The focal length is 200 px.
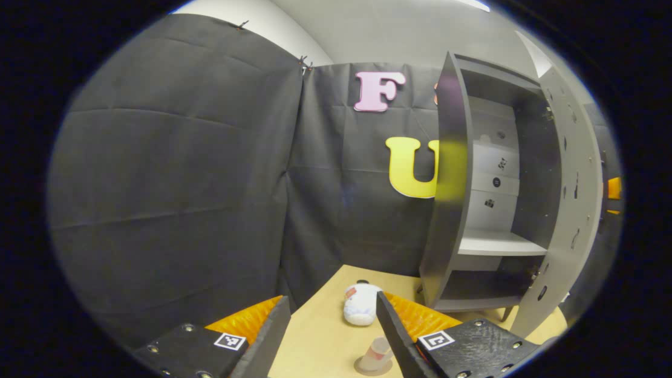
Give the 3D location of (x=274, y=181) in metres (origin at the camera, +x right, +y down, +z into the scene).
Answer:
(-0.299, -0.043, 0.912)

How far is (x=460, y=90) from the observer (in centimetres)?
35.5

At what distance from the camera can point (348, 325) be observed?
468mm

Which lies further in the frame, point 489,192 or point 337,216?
point 337,216

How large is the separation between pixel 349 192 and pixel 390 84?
0.73m

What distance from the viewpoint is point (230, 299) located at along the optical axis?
2.143ft

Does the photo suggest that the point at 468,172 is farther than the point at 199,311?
No

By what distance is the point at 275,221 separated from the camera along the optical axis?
3.009ft

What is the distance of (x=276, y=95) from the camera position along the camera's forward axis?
2.854 feet

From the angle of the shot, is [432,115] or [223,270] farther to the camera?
[432,115]

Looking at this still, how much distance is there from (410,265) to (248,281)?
31.12 inches

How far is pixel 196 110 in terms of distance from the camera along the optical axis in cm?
51.5

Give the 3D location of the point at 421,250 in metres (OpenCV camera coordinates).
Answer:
(0.410, 0.326, 0.807)

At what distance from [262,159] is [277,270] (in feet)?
2.15

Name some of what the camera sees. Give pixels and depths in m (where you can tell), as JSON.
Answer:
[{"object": "cabinet", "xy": [478, 184], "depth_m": 0.609}, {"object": "coaster", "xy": [384, 368]}, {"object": "soft toy", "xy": [360, 295], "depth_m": 0.517}]

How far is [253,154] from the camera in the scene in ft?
2.59

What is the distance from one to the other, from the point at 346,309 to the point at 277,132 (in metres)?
0.92

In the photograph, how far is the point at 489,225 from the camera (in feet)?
1.95
